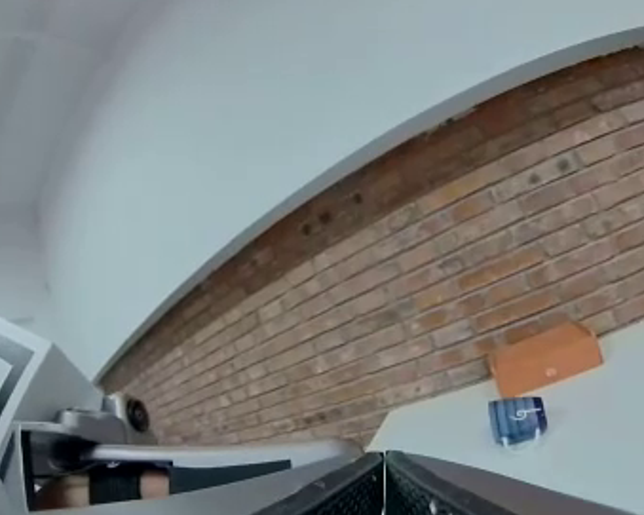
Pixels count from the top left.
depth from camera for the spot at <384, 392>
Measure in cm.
About 78.2 cm.
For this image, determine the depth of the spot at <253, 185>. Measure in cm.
It's about 83.9 cm away.
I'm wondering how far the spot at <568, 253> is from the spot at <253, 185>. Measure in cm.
Best guess: 85.4 cm.
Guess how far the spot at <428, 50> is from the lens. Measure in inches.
Looks like 23.5 in.
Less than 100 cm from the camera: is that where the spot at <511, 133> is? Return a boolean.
True
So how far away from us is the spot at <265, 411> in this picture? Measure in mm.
It's about 1029 mm away.
